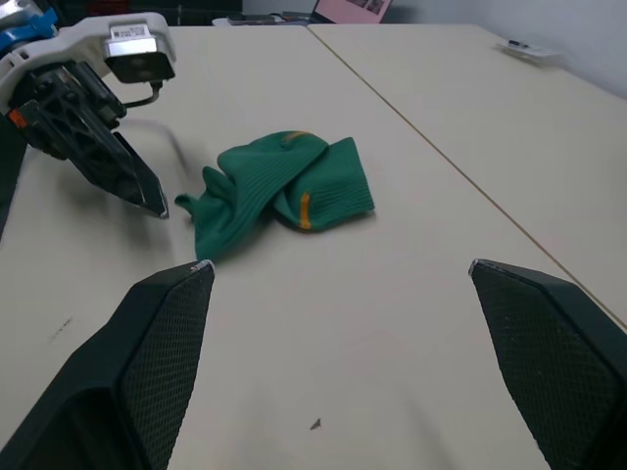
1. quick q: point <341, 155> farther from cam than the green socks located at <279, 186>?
yes
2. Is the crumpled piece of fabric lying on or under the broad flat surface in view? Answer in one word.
On
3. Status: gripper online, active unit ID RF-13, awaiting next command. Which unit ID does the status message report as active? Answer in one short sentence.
The active unit ID is RF-13.
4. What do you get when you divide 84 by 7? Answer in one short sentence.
Dividing 84 by 7 gives 12.
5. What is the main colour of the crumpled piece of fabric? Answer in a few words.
Dark green
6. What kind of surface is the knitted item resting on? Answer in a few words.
A pale, smooth tabletop
